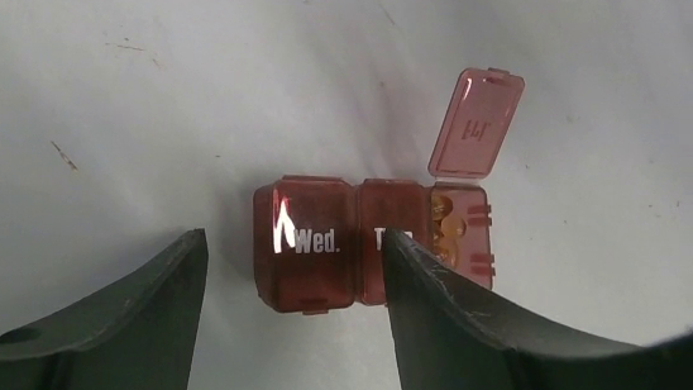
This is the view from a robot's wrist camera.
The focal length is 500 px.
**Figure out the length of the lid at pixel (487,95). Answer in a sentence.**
I'd say 0.038 meters.

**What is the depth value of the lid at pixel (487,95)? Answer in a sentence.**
It's about 0.162 meters away.

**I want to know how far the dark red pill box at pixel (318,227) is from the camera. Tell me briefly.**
Approximately 0.146 meters.

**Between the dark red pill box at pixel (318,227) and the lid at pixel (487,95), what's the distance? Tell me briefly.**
About 0.071 meters.

